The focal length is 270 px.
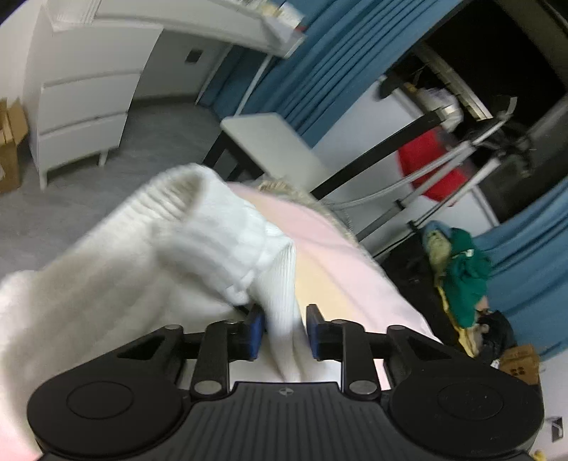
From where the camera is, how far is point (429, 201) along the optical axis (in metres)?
1.386

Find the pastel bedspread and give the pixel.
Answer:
(341, 262)

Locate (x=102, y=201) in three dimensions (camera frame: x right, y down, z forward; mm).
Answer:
(-746, -172, 863)

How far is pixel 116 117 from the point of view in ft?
2.468

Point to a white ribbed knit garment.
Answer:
(199, 241)

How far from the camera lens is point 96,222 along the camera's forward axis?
2.660 feet

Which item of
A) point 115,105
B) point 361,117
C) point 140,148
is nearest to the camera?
point 115,105

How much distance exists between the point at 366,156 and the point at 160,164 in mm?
966

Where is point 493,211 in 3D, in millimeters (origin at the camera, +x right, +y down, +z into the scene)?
(1242, -200, 1250)

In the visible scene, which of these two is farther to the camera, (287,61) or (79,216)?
(287,61)

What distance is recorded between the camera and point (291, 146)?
1.052m

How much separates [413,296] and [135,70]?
137.0cm

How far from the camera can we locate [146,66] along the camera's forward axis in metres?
1.020

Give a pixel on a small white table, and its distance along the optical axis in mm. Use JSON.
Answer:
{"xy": [270, 138], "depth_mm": 981}

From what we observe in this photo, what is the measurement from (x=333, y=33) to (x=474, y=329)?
1.797 metres

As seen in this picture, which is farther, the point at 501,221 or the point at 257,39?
the point at 501,221

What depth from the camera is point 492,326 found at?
3.696 feet

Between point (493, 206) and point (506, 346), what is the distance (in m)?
0.834

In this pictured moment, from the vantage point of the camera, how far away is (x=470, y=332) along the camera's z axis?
42.83 inches

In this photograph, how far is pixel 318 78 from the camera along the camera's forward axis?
1.304 meters
